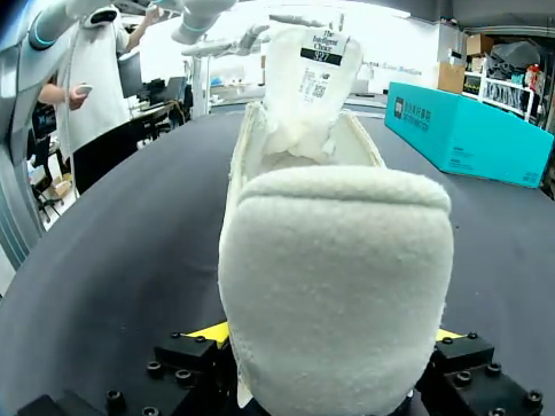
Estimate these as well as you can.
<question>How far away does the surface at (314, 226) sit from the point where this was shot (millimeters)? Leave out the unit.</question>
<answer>52</answer>
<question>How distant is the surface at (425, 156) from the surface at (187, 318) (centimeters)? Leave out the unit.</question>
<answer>45.9</answer>
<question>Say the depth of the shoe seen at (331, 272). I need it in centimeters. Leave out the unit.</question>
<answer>5.1</answer>
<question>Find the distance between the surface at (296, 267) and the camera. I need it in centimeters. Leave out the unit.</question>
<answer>5.3</answer>
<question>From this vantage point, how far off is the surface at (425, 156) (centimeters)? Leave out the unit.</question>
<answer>39.2</answer>
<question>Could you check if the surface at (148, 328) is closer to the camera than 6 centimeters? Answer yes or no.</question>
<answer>no</answer>
